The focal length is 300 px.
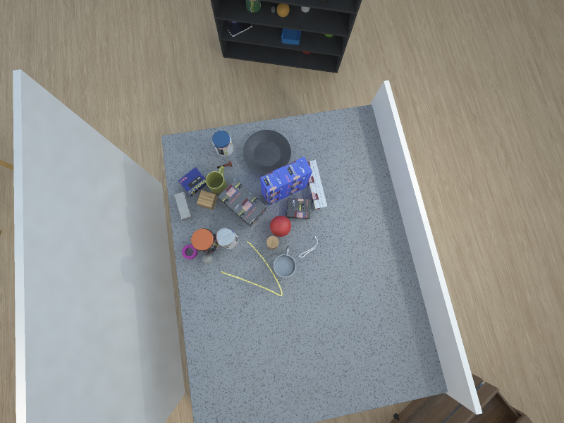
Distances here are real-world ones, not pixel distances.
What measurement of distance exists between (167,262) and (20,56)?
5.571 feet

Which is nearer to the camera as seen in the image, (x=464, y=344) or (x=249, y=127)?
(x=249, y=127)

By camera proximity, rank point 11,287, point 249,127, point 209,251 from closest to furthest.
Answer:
1. point 209,251
2. point 249,127
3. point 11,287

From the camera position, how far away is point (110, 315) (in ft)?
3.27

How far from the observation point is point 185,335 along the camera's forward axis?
106.8cm

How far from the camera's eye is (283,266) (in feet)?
3.70

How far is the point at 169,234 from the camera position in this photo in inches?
68.32

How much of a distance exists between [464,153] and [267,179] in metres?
1.56

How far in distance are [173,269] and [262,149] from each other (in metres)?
0.93

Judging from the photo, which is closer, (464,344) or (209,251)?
(209,251)

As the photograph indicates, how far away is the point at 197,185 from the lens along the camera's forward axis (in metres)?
1.15

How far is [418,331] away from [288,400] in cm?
53.4

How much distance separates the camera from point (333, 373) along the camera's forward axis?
1.06 m

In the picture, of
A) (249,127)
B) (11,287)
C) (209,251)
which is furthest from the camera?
(11,287)

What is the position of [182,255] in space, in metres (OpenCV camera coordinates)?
(-0.370, 0.164, 1.106)

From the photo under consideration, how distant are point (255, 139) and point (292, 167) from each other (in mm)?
298

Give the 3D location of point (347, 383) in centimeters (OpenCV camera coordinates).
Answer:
(23.3, 61.3, 105.8)

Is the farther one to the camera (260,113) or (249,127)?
(260,113)

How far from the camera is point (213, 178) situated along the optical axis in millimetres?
1170

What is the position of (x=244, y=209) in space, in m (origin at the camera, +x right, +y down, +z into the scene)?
(-0.141, -0.007, 1.106)

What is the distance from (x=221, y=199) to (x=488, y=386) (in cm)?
138.6

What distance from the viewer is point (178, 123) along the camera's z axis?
1876 millimetres

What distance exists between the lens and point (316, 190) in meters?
1.16
